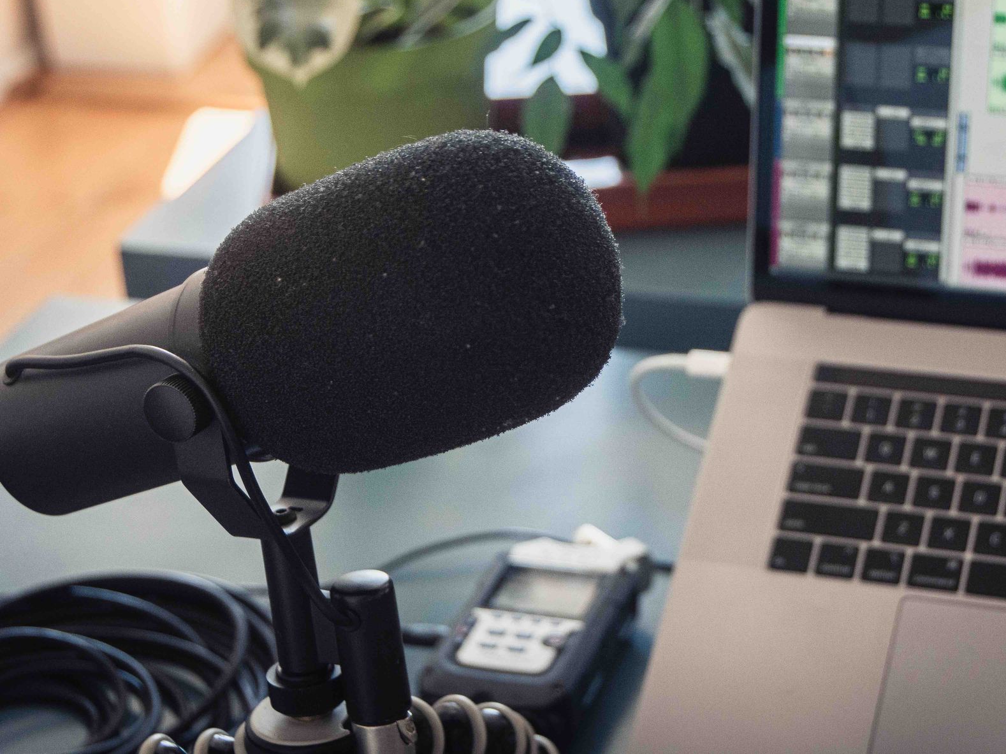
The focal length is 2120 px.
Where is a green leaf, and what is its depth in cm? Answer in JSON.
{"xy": [668, 91], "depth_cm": 106.0}
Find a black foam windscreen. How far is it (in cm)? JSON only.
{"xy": [410, 304], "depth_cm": 59.1}
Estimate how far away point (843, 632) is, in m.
0.774
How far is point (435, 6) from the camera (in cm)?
106.4
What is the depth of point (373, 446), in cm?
61.1
